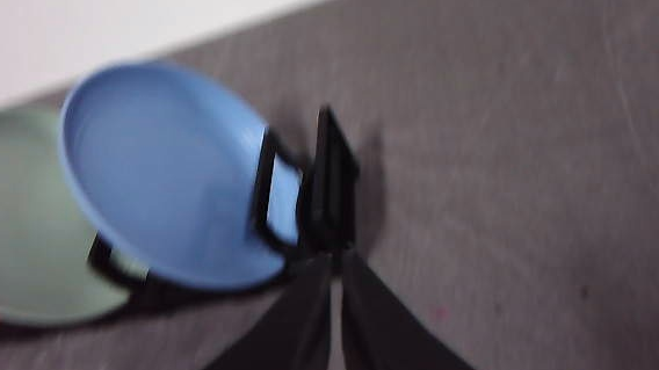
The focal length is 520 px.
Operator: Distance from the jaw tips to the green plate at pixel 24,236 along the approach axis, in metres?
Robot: 0.261 metres
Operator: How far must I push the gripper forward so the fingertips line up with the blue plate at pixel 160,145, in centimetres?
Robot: 27.8 centimetres
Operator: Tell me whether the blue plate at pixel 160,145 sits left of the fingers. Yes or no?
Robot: Yes
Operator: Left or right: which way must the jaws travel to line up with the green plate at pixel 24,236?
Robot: Left
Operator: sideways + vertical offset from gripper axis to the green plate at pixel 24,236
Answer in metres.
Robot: 0.247 metres to the left and 0.148 metres down
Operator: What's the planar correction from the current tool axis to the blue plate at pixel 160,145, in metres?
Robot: 0.136 metres to the left and 0.077 metres down
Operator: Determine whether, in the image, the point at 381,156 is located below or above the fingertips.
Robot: Above
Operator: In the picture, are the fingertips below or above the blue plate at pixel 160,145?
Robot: Below
